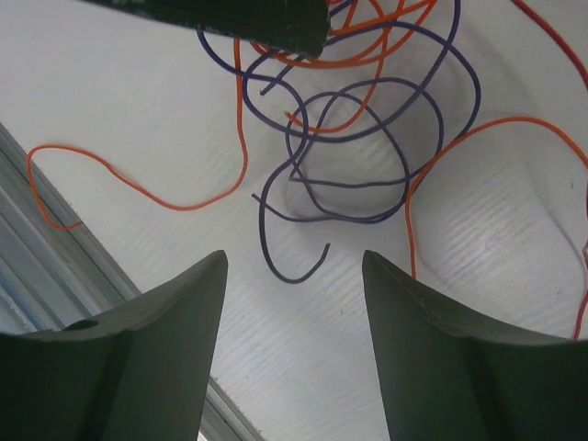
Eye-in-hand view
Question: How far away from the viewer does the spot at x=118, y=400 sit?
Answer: 0.062 m or so.

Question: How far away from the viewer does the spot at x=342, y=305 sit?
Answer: 0.194 m or so.

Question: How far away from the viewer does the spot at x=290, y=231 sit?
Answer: 0.194 m or so.

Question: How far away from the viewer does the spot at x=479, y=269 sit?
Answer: 0.169 m or so.

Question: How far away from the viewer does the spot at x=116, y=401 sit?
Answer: 0.062 m or so.

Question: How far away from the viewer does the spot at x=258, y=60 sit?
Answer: 0.179 m or so.

